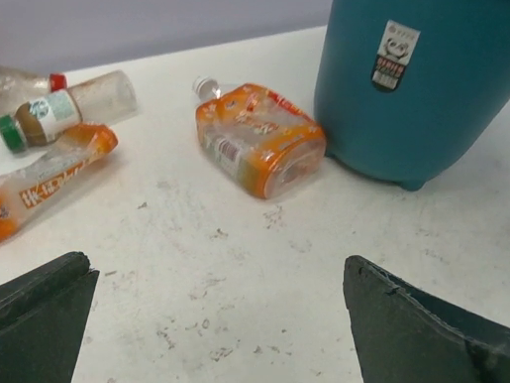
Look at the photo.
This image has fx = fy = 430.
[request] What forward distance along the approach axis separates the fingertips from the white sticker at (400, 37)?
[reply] 28.0 cm.
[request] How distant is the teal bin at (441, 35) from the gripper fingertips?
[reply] 32.5 cm.
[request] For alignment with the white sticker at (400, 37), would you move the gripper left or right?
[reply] Right.
